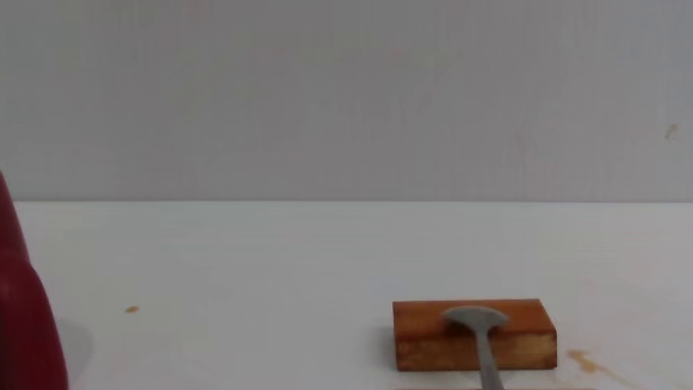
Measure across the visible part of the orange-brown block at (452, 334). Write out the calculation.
Physical size: about 6.1 cm
Edges: (395, 336), (556, 333)
Size in pixels = sqrt((556 - 395)^2 + (336 - 333)^2) = 161 px
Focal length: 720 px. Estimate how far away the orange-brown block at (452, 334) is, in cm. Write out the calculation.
Depth = focal length * physical size / size in pixels = 720 * 6.1 / 161 = 27.3 cm
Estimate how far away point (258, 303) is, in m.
0.35
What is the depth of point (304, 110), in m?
0.47
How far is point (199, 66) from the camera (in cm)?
47.2
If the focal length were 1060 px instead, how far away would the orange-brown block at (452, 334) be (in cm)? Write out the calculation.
Depth = focal length * physical size / size in pixels = 1060 * 6.1 / 161 = 40.2 cm
